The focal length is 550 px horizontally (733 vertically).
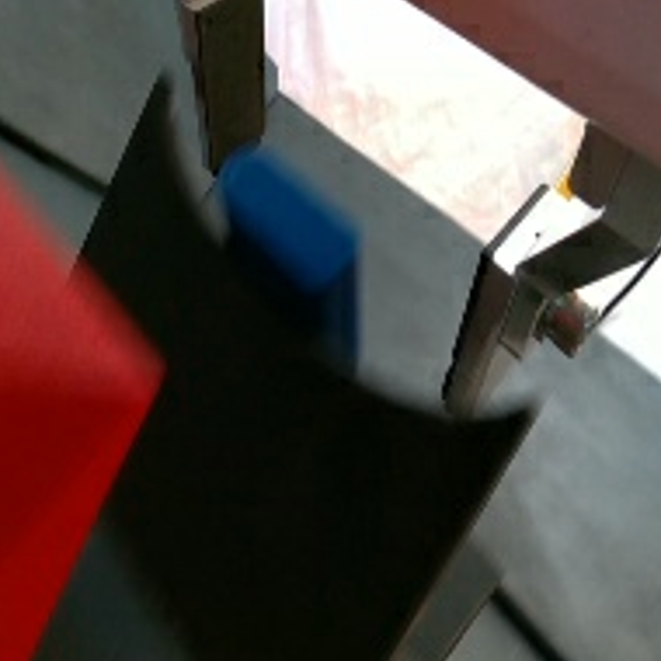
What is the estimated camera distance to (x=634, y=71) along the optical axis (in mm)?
69

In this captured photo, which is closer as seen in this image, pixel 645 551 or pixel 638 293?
pixel 645 551

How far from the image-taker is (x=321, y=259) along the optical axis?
0.376 ft

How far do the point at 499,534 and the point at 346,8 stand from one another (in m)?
0.52

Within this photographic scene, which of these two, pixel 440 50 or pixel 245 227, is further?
pixel 440 50

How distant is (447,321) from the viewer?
415mm

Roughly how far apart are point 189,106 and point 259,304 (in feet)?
1.28

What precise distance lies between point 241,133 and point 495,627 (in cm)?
22.3

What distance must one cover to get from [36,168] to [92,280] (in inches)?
8.75

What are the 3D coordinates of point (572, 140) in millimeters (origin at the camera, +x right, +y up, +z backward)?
(238, 140, -552)

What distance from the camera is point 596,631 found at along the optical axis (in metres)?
0.29

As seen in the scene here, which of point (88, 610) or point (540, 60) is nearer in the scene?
point (540, 60)

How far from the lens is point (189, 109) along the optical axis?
471 mm

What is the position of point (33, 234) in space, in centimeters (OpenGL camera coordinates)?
(-4.1, 1.0, -7.3)

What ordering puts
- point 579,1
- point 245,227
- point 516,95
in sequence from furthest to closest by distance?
point 516,95, point 245,227, point 579,1

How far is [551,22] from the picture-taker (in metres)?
0.07

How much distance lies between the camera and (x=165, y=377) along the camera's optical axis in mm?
132

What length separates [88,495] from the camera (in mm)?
65

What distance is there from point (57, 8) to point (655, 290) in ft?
1.68

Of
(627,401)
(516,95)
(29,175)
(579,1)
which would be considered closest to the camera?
(579,1)

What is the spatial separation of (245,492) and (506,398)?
0.29 metres

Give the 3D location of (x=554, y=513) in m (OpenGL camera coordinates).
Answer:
(0.134, -0.082, -0.328)

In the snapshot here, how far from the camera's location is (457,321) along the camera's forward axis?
1.365ft
